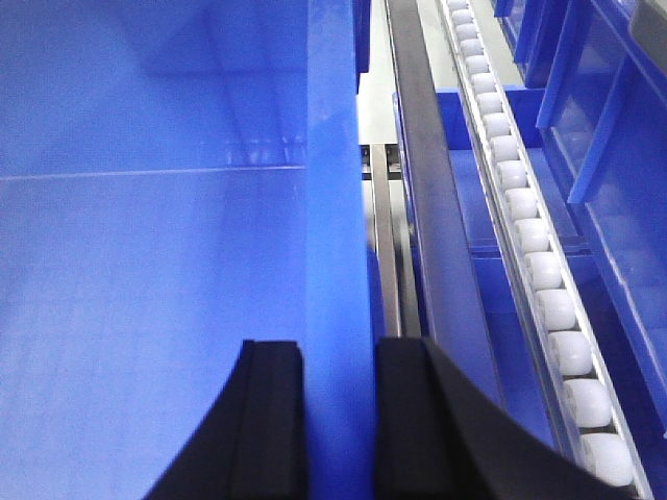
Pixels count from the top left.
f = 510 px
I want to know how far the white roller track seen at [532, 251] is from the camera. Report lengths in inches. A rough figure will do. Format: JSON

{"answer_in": 16}

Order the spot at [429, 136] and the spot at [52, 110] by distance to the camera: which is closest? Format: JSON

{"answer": "spot at [52, 110]"}

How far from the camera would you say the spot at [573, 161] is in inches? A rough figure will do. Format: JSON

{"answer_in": 20}

